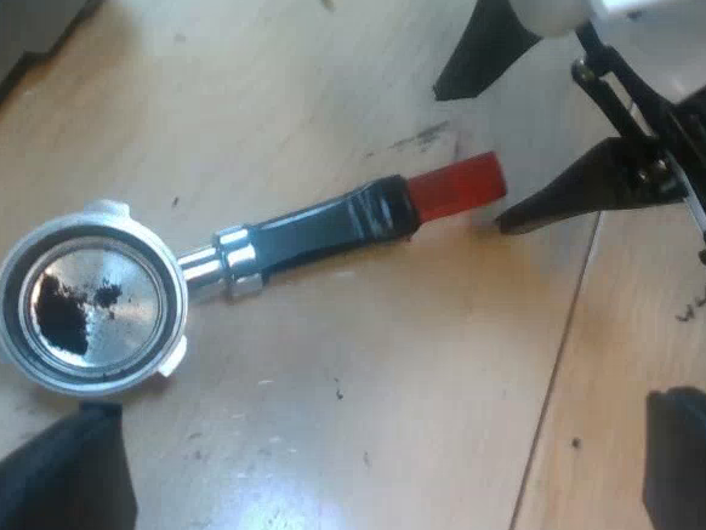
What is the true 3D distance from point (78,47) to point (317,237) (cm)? I get 13.8 cm.
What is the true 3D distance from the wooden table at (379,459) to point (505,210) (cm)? I get 13.2 cm.
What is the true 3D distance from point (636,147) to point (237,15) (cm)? I get 19.7 cm.
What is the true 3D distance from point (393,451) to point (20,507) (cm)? I get 21.0 cm.
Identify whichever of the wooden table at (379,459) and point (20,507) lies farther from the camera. The more distant is the wooden table at (379,459).
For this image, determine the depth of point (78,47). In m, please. I'd estimate 0.327 m.
